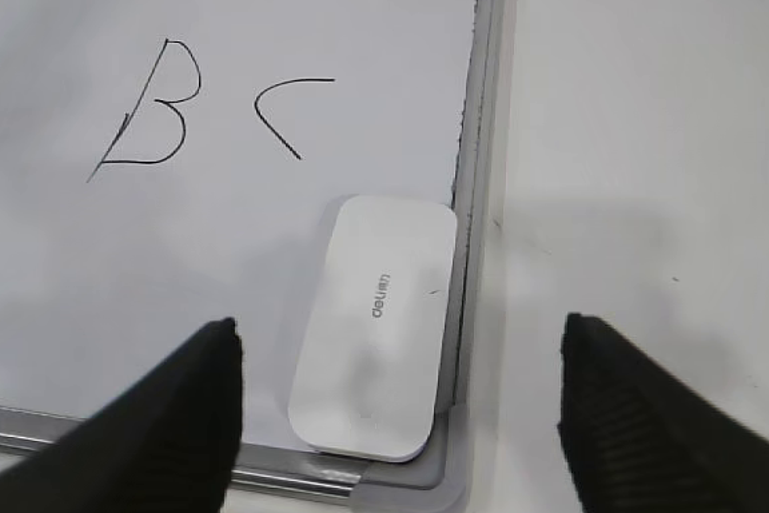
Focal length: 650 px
(1) What's the minimum gripper opening that fits around the eraser? (Unit: centimetres) Roughly is fine. Number only.
Solution: 6
(2) From this vantage point, how far off is the eraser? (Unit: centimetres) Roughly is fine. Number only.
Solution: 30
